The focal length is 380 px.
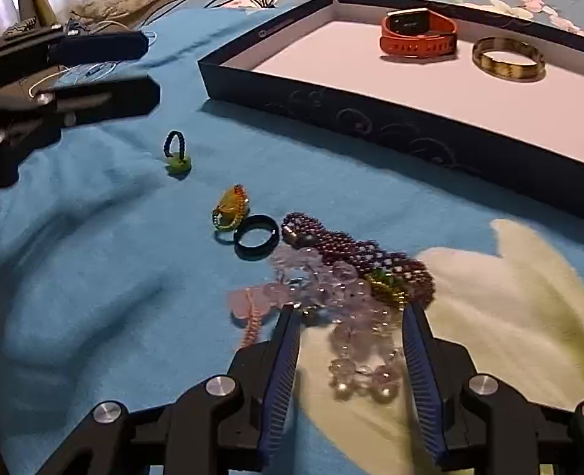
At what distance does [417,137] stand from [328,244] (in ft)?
0.247

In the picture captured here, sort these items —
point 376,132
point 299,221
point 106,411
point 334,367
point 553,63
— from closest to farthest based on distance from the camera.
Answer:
point 106,411
point 334,367
point 299,221
point 376,132
point 553,63

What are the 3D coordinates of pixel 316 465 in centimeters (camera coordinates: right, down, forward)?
(0.6, 7.7, 11.2)

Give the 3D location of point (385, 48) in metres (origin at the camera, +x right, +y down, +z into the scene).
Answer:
(0.071, -0.151, 0.273)

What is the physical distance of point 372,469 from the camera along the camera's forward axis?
107mm

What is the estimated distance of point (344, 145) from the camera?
214 millimetres

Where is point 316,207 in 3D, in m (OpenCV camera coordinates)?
(0.012, -0.015, 0.187)

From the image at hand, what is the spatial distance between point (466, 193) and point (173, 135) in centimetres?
18.7

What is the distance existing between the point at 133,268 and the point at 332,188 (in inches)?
4.37

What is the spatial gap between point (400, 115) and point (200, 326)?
13.9cm

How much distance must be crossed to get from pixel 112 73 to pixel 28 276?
0.286 metres

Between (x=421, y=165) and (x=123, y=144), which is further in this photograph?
(x=123, y=144)

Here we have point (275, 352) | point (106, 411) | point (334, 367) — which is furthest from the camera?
point (334, 367)

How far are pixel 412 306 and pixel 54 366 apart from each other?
0.168 m

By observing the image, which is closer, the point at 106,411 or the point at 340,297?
the point at 106,411

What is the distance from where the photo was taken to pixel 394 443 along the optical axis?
11.1cm

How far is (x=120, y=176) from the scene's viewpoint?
240mm

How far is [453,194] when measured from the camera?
17.4 cm

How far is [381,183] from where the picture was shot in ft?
0.621

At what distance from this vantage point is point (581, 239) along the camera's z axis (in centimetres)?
14.0

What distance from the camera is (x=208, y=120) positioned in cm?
26.4

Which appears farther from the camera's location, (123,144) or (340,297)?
(123,144)

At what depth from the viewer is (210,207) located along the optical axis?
20.3 centimetres
